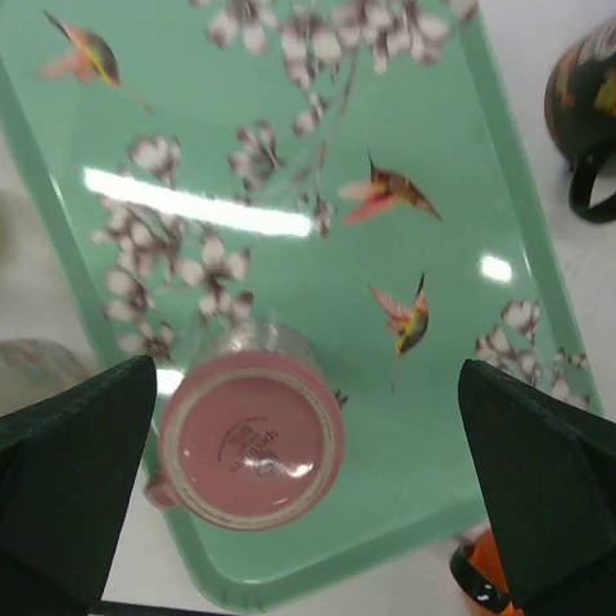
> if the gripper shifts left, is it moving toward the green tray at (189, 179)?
Yes.
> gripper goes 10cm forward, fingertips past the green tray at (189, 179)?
No.
